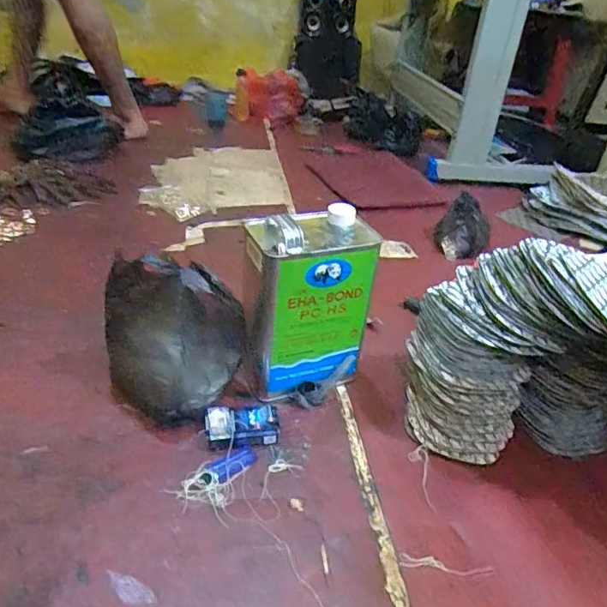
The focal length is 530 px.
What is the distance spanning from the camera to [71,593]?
0.548 meters

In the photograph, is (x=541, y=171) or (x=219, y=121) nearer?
(x=541, y=171)

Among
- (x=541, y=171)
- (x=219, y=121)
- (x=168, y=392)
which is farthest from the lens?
(x=219, y=121)

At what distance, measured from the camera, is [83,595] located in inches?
21.56

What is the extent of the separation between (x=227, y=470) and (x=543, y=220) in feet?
3.855

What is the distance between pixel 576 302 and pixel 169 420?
54.1cm

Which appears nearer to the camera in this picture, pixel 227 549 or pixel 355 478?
pixel 227 549

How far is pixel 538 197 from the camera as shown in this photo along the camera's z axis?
61.44 inches

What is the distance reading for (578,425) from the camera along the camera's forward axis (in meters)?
0.737

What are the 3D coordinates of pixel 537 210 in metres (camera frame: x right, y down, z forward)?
(0.666, -0.264, 1.502)

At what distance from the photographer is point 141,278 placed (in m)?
0.704

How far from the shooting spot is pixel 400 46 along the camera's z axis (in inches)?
100.02

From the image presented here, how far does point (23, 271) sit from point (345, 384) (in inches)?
28.82

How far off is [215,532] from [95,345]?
15.90 inches

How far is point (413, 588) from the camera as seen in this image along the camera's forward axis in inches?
22.51

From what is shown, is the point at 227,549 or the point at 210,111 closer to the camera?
the point at 227,549

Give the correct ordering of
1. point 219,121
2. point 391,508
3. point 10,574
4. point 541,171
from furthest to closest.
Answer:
1. point 219,121
2. point 541,171
3. point 391,508
4. point 10,574

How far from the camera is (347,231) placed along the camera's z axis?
75.5 centimetres

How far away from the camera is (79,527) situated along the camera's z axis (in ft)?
1.988

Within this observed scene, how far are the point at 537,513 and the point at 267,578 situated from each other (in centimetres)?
34.2

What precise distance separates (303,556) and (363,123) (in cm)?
224.5

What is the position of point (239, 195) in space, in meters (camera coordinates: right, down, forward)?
(-0.187, -0.317, 1.554)

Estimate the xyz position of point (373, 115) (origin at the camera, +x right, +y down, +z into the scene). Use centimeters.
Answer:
(32.0, -86.3, 242.7)
